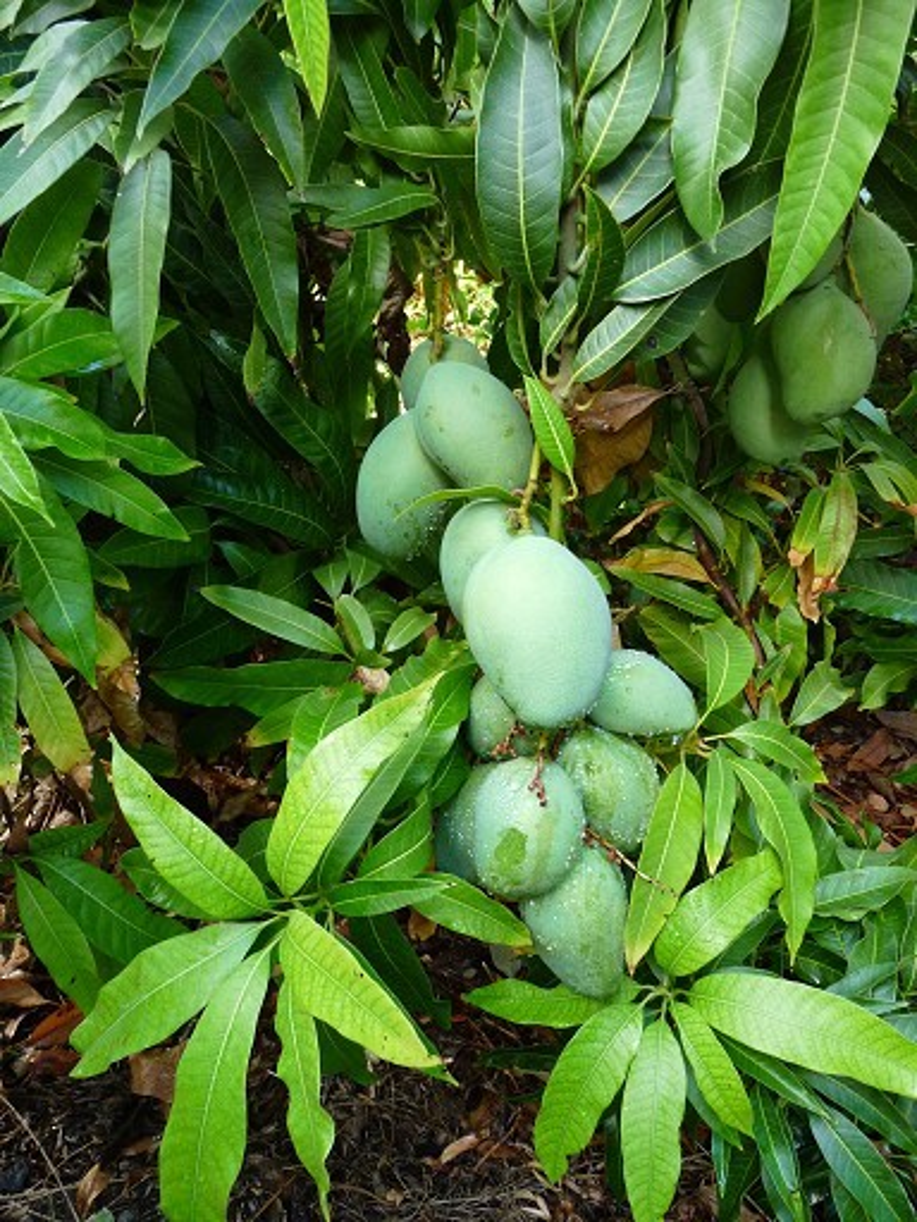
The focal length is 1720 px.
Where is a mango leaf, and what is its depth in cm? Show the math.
Location: (521, 151)
Edge pixels: (514, 10), (524, 282)
Size in pixels = sqrt((524 - 514)^2 + (282 - 10)^2) = 272 px
Physical size: about 17.1 cm
Distance from the camera = focal length * physical size / size in pixels = 1720 * 17.1 / 272 = 108.1 cm
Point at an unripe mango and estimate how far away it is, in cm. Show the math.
Location: (538, 628)
Edge pixels: (512, 540), (567, 721)
Size in pixels = sqrt((567 - 512)^2 + (721 - 540)^2) = 189 px
Physical size: about 11.3 cm
Distance from the camera = focal length * physical size / size in pixels = 1720 * 11.3 / 189 = 102.8 cm
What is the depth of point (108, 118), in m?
1.117
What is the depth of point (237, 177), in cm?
117.2
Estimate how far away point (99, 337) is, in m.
1.131
